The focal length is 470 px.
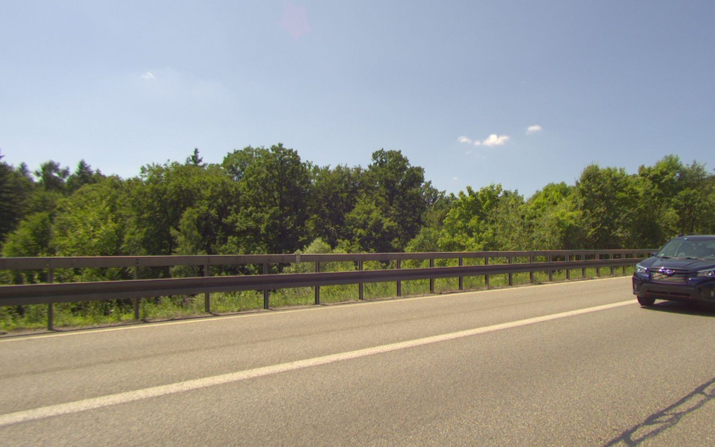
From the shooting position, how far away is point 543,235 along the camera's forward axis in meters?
29.6

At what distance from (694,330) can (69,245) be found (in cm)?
1503

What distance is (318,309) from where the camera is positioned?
10054mm

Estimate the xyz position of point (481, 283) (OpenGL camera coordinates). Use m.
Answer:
(4.21, -1.95, -15.73)

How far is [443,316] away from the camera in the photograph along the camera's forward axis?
9.16m

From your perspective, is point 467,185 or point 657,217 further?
point 657,217

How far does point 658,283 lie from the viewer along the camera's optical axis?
32.8ft

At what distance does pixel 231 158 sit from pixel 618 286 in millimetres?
70500

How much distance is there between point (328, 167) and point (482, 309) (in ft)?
208

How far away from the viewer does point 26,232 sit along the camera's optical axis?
6132 cm

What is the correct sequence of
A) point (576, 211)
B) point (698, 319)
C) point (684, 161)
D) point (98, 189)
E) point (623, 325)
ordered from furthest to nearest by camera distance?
point (98, 189)
point (684, 161)
point (576, 211)
point (698, 319)
point (623, 325)

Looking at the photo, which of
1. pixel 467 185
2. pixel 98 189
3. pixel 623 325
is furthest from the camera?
pixel 98 189

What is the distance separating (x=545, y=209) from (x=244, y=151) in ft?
188

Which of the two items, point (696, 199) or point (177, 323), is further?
point (696, 199)

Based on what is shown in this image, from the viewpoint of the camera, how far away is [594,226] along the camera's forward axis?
3335cm

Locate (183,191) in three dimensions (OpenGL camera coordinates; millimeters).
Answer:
(-22242, 3843, -62016)

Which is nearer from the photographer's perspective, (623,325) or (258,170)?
(623,325)

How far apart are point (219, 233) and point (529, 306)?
54.7 metres

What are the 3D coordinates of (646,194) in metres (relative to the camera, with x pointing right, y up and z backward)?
(23.86, 2.30, -37.97)

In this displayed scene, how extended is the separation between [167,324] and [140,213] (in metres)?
58.5

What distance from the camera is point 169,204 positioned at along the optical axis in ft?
197

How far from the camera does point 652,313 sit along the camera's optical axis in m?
9.34

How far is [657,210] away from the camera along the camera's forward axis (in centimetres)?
4521
